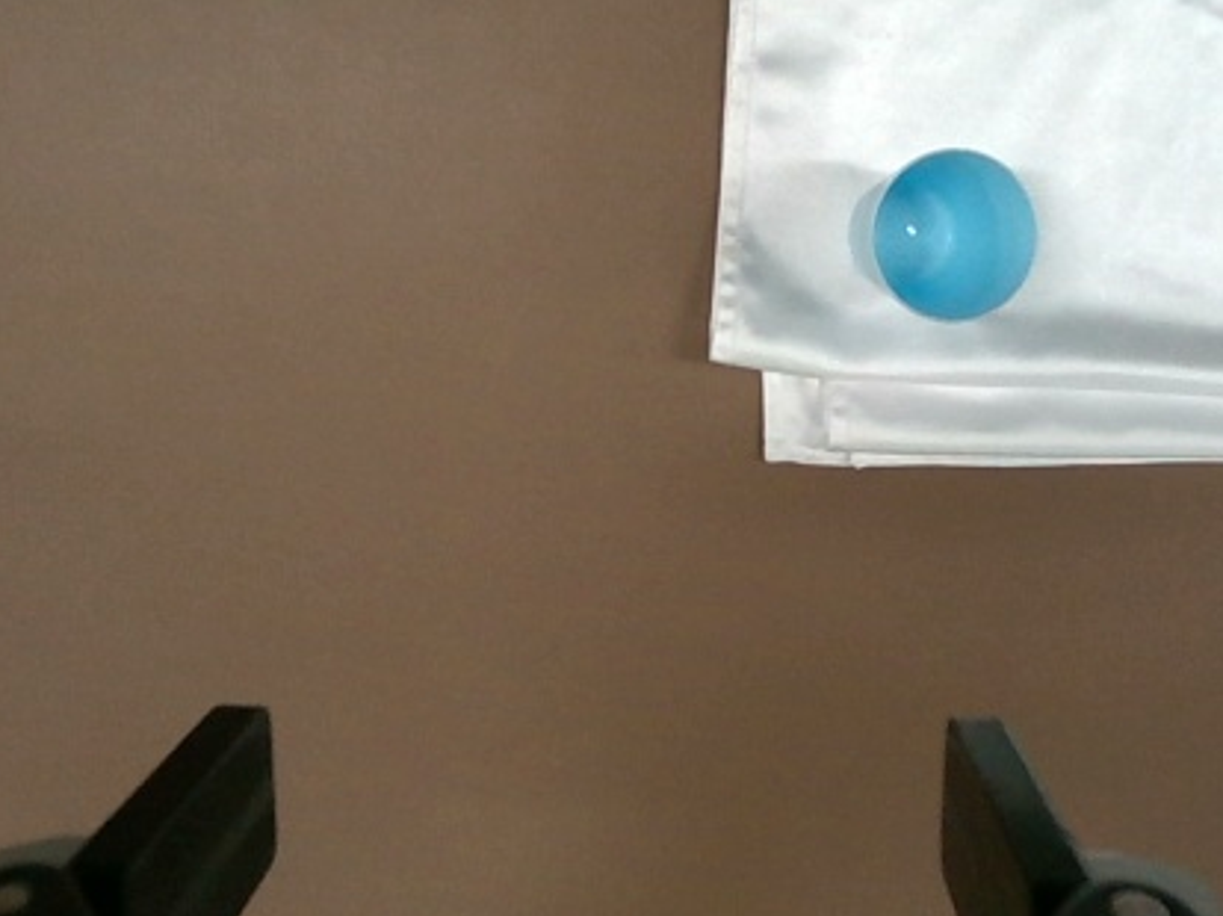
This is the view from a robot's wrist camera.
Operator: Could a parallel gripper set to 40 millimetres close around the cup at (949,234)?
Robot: nope
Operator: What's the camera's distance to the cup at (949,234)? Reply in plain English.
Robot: The cup at (949,234) appears at a camera distance of 51.1 centimetres.
